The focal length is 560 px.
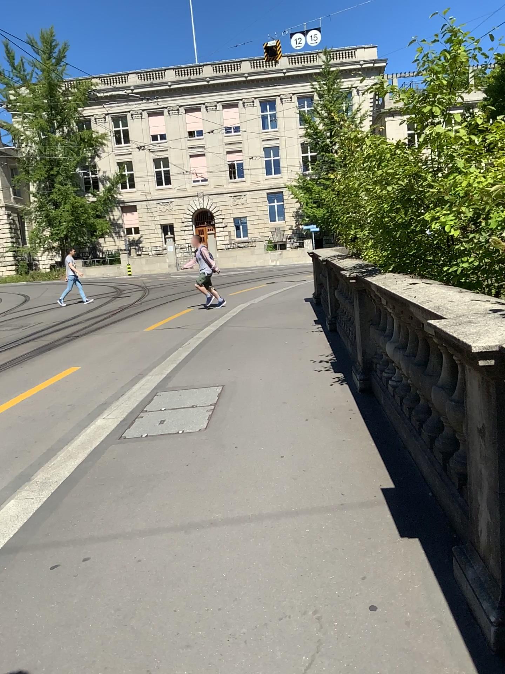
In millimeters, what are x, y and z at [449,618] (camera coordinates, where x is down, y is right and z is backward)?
(1030, 713, -2045)

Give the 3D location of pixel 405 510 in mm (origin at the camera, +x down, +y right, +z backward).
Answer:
(874, 754, -2801)

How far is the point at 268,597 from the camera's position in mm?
2266

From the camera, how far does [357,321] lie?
498cm

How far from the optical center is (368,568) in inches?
93.7

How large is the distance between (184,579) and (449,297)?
172cm

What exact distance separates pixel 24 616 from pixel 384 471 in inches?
79.6

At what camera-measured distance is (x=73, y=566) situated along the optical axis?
2680mm

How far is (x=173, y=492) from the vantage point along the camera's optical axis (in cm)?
336

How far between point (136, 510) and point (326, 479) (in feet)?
3.60

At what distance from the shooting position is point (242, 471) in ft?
11.6

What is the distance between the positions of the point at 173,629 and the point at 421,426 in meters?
1.75

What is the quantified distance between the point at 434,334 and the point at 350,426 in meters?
2.07

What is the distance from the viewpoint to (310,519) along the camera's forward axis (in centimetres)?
285

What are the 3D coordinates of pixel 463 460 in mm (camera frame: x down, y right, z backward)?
(585, 976, -2623)

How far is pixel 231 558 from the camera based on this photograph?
258 cm

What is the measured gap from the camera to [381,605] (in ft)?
7.02
